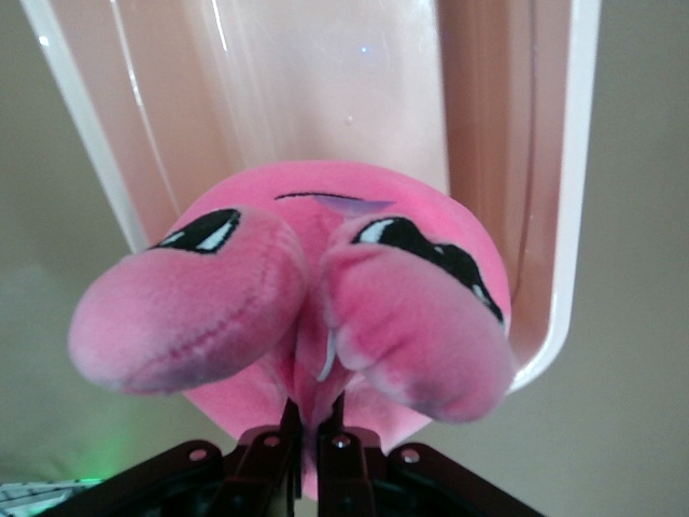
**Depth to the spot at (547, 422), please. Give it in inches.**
18.7 inches

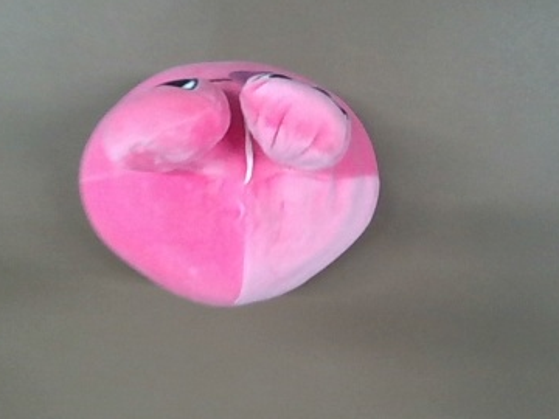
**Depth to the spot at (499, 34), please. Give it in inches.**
17.1 inches

